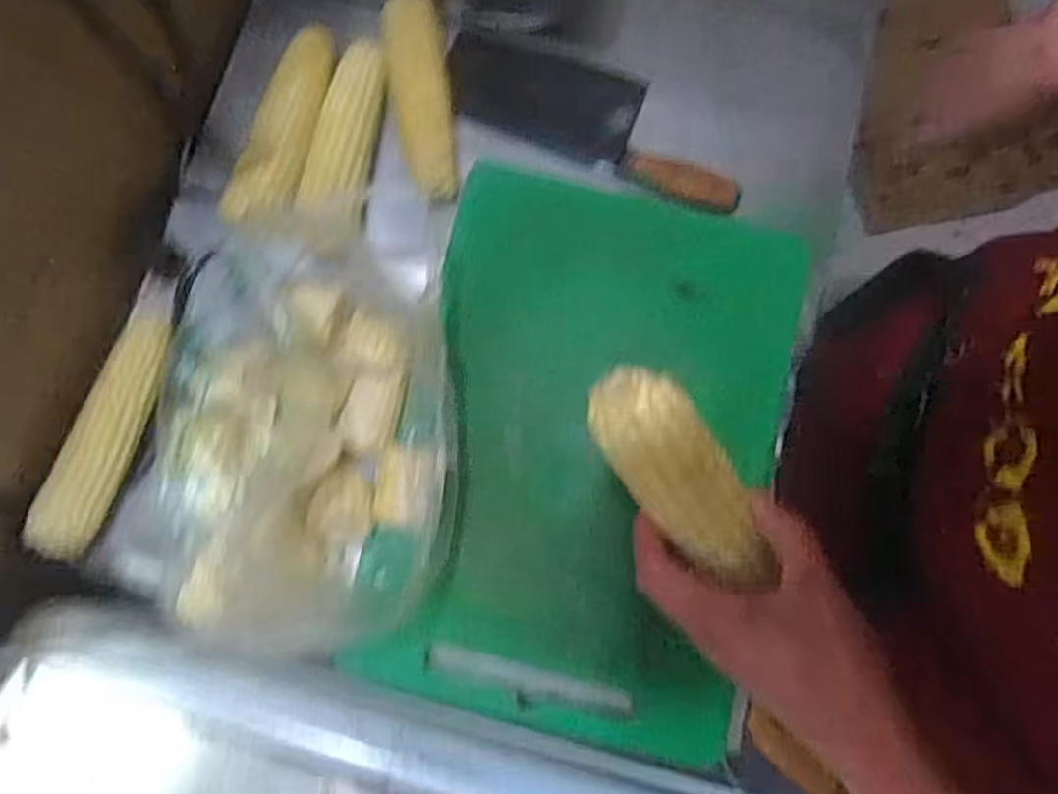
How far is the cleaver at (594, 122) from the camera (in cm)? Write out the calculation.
Opposite edges: (450, 72), (737, 183)
Real size ≈ 29.9 cm
Size in the image = √((737 - 450)² + (183 - 72)²) = 308 px
Focal length ≈ 750 px
Distance from the camera = focal length · real size / size in the image = 750 · 29.9 / 308 = 72.8 cm
